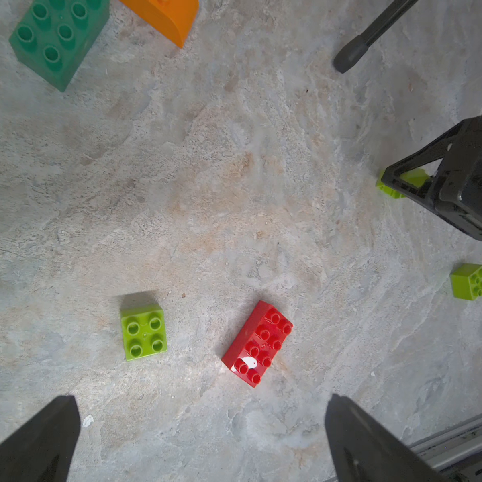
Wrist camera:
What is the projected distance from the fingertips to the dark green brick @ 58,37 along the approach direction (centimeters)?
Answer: 14.2 cm or so.
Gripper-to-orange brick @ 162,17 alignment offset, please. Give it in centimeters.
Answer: Needs 2.9 cm to the left and 14.2 cm up to point at the orange brick @ 162,17.
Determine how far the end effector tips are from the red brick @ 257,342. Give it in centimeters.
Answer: Distance is 14.4 cm.
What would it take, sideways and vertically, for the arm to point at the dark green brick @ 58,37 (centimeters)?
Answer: About 8.9 cm to the left and 12.5 cm up.
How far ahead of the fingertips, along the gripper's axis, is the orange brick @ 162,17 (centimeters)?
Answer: The orange brick @ 162,17 is 17.7 cm ahead.
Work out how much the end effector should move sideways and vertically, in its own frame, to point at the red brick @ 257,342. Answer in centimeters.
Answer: The sideways and vertical offset from the gripper's axis to the red brick @ 257,342 is 4.6 cm to the right and 7.9 cm down.
